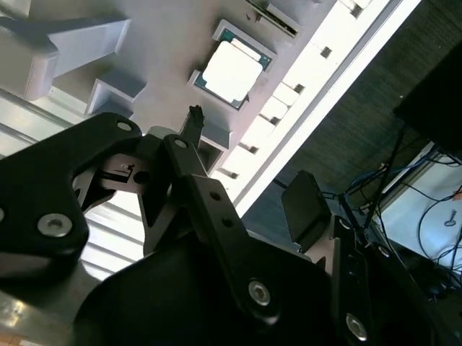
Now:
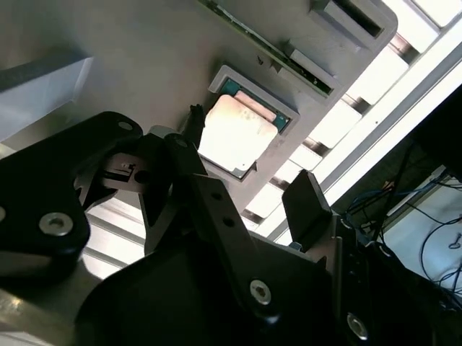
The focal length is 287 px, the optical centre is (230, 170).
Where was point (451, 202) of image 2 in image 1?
[444, 180]
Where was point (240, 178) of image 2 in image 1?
[237, 108]
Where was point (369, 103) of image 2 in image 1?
[330, 50]
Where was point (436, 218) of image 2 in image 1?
[431, 196]
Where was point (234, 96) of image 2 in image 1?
[230, 42]
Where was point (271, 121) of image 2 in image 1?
[257, 60]
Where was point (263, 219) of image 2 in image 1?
[257, 149]
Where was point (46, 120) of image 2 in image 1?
[95, 69]
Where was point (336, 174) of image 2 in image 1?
[311, 108]
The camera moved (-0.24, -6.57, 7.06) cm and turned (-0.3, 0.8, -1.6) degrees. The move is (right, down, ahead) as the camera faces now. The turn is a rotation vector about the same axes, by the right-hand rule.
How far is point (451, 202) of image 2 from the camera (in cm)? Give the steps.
Match in image 1: (444, 180)
Lens distortion: small
Corrected for the turn = (444, 180) rotated by (0.3, -0.8, 1.6) degrees = (437, 184)
Parallax in y = 184 - 202 = -18 px
Pixels from centre = 184 - 170 = 14 px
Depth = (focal length * move down - pixels from centre * move ahead) / parallax = (287 * (-6.57) - 14 * 7.06) / (-18) = (-1885.59 - 98.84) / (-18) = -1984.43 / (-18) = 110.2 cm
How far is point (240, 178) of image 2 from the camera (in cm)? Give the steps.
Match in image 1: (237, 108)
Lens distortion: small
Corrected for the turn = (237, 108) rotated by (0.3, -0.8, 1.6) degrees = (235, 107)
Parallax in y = 107 - 178 = -71 px
Pixels from centre = 107 - 170 = -63 px
Depth = (focal length * move down - pixels from centre * move ahead) / parallax = (287 * (-6.57) - (-63) * 7.06) / (-71) = (-1885.59 - (-444.78)) / (-71) = -1440.81 / (-71) = 20.3 cm
